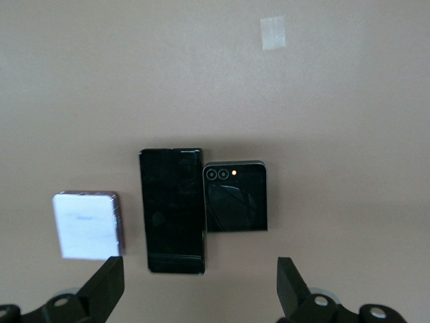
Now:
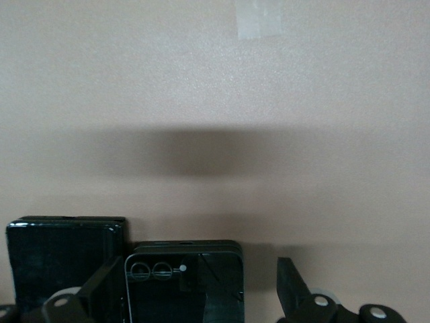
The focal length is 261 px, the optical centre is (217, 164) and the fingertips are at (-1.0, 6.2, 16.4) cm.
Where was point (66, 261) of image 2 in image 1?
[171, 171]
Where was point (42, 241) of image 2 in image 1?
[158, 159]
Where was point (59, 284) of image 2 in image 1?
[166, 185]
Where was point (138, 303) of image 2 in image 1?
[209, 193]
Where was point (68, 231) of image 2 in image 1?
[172, 152]
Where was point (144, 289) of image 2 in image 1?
[213, 185]
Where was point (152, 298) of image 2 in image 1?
[217, 190]
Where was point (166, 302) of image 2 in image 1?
[225, 193]
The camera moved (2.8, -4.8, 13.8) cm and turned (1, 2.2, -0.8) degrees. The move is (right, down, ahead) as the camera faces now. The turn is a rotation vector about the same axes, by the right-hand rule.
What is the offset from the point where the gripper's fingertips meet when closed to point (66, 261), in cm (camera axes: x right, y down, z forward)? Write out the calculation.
In image 1: (171, 171)
Lens distortion: small
With the camera's turn undone = (171, 171) rotated by (-1, -2.2, 0.8) degrees = (160, 175)
Parallax in x = 160 - 66 = 94 px
Pixels from centre = 160 - 217 = -57 px
Depth = (focal length * move right - pixels from centre * move ahead) / parallax = (261 * 2.8 - (-57) * 13.8) / 94 = (730.8 - (-786.6)) / 94 = 1517.4 / 94 = 16.1 cm
Right of the camera = (x - centre x) * depth / focal length = (66 - 217) * 16.1 / 261 = -9.3 cm
Down from the camera = (y - centre y) * depth / focal length = (261 - 164) * 16.1 / 261 = 6.0 cm
Offset = (right, down, depth) - fingertips = (-9.3, 6.0, 16.1) - (-1.0, 6.2, 16.4) = (-8.3, -0.2, -0.3) cm
Between the fingers? no
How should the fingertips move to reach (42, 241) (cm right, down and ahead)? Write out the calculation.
In image 1: (158, 159)
Lens distortion: small
With the camera's turn undone = (158, 159) rotated by (-1, -2.2, 0.8) degrees = (147, 163)
Parallax in x = 147 - 42 = 105 px
Pixels from centre = 147 - 217 = -70 px
Depth = (focal length * move right - pixels from centre * move ahead) / parallax = (261 * 2.8 - (-70) * 13.8) / 105 = (730.8 - (-966)) / 105 = 1696.8 / 105 = 16.2 cm
Right of the camera ≈ -11.0 cm
Down from the camera ≈ 4.9 cm
Offset = (right, down, depth) - fingertips = (-11.0, 4.9, 16.2) - (-1.0, 6.2, 16.4) = (-10.0, -1.3, -0.2) cm
Between the fingers? no
